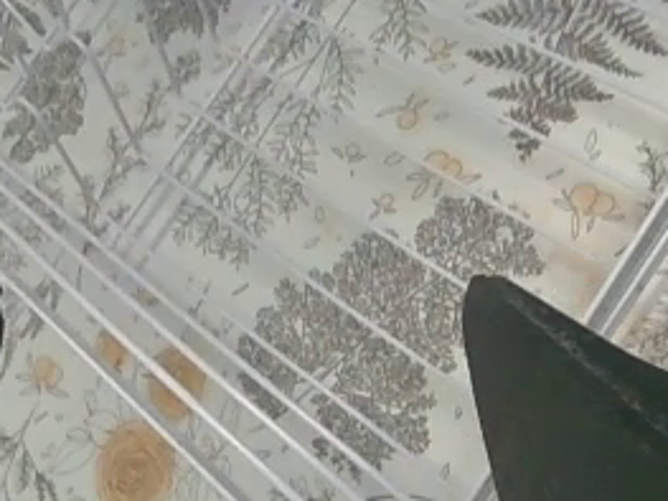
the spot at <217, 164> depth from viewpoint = 17.6 inches
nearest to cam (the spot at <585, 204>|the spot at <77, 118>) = the spot at <585, 204>
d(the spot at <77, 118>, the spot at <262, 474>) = 8.1 inches
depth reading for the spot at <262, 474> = 15.7 inches
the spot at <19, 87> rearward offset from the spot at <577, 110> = 5.0 inches
